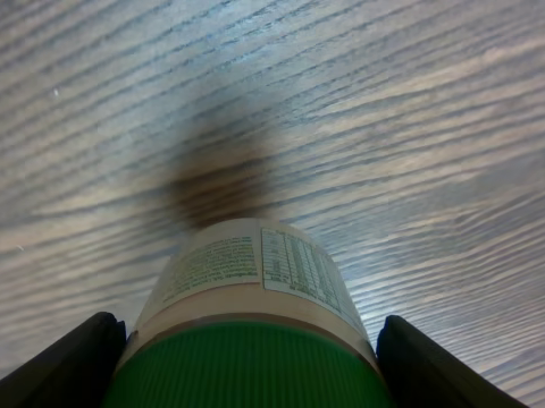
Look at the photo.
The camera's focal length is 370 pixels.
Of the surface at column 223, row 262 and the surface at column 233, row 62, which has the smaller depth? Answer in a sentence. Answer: Measured from the camera, the closer of the surface at column 223, row 262 and the surface at column 233, row 62 is the surface at column 223, row 262.
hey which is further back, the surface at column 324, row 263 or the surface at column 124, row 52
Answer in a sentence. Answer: Given the surface at column 324, row 263 and the surface at column 124, row 52, the farther one from the lens is the surface at column 124, row 52.
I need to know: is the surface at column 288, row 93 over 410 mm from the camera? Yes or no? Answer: no
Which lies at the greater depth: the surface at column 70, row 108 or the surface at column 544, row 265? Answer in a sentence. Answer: Measured from the camera, the farther of the surface at column 70, row 108 and the surface at column 544, row 265 is the surface at column 544, row 265.
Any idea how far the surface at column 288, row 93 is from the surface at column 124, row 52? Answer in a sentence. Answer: The direct distance between the surface at column 288, row 93 and the surface at column 124, row 52 works out to 74 mm.
